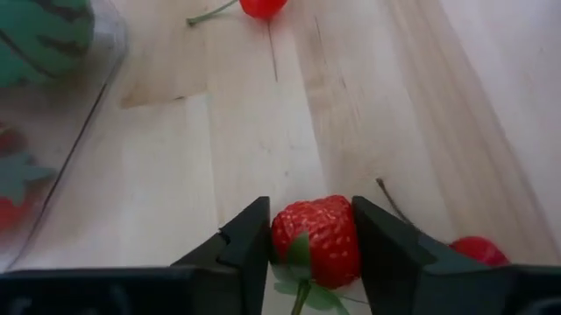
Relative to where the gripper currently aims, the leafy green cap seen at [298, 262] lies 0.5 cm left and 0.5 cm down.
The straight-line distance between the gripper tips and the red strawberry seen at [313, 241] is 2.2 cm.
